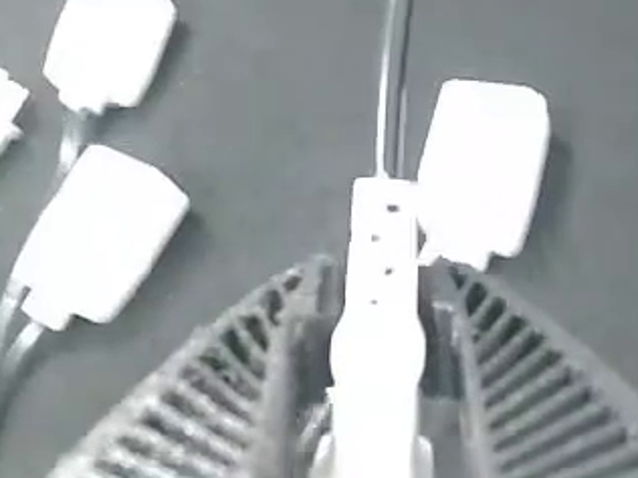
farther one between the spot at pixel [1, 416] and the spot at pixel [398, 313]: the spot at pixel [1, 416]
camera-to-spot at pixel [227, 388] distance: 4.1 inches
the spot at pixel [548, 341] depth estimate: 4.3 inches
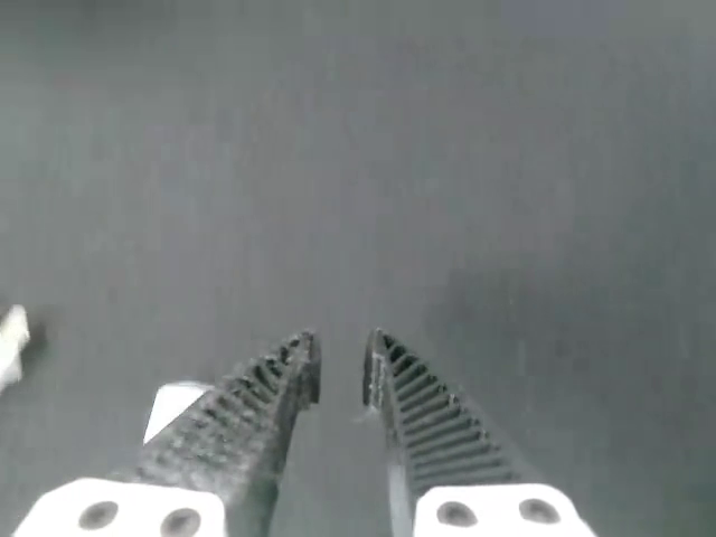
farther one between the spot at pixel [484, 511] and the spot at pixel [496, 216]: the spot at pixel [496, 216]
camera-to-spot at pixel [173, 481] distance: 3.1 inches
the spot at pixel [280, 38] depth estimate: 7.4 inches
